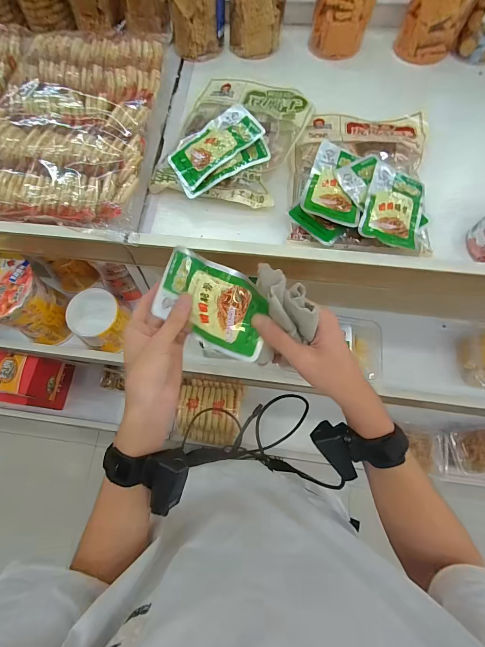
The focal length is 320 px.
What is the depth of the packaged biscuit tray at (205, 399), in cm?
96.3
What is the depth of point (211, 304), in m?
0.345
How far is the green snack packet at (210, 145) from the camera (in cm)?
51.0
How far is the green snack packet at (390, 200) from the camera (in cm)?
47.8
